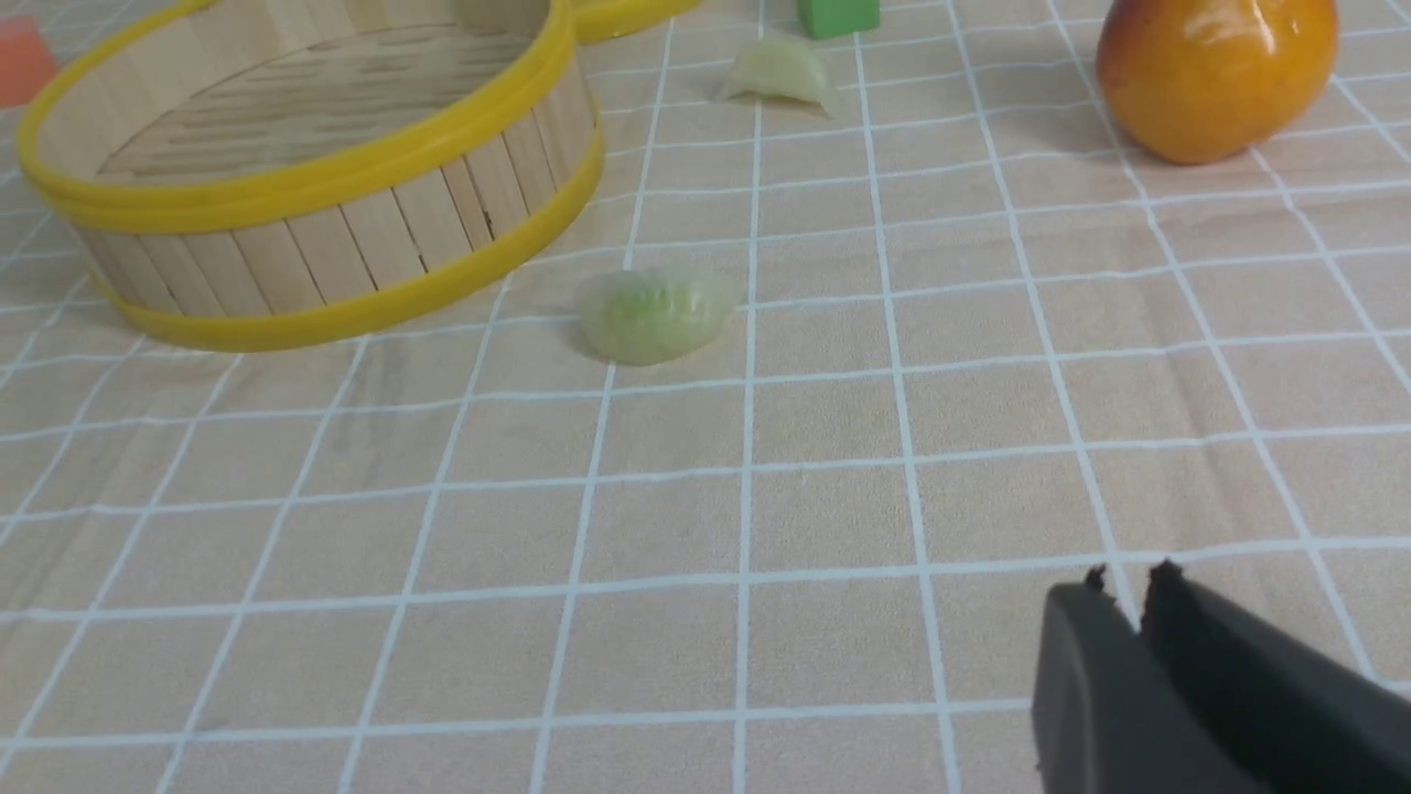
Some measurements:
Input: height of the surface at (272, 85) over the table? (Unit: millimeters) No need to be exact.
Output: 27 mm.
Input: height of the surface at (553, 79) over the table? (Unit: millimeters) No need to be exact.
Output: 53 mm.
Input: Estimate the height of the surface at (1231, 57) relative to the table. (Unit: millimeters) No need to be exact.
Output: 47 mm.
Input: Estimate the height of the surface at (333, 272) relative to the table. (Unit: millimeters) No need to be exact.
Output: 27 mm.
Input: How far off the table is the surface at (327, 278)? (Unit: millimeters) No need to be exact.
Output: 25 mm.
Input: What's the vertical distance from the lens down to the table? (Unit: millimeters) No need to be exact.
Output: 219 mm.
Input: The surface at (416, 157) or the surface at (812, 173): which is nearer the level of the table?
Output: The surface at (812, 173).
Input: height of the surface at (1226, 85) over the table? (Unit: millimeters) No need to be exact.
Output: 38 mm.
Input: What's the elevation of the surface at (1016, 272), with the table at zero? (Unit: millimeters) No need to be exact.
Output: 0 mm.
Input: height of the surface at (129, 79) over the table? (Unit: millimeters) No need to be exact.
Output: 53 mm.
